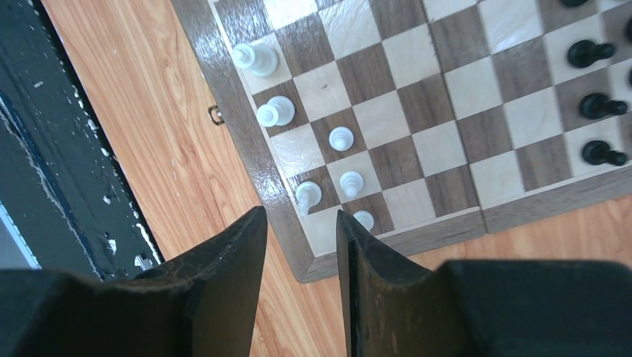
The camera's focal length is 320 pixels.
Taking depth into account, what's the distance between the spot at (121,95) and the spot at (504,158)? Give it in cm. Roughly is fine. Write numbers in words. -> Twenty-eight centimetres.
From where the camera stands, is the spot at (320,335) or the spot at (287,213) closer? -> The spot at (287,213).
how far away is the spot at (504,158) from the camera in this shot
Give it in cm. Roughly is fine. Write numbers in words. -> Twenty-one centimetres.
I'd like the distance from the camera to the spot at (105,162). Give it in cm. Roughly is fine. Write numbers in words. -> Twenty-seven centimetres.
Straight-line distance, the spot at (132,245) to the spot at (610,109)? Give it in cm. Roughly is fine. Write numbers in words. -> Thirty-six centimetres.
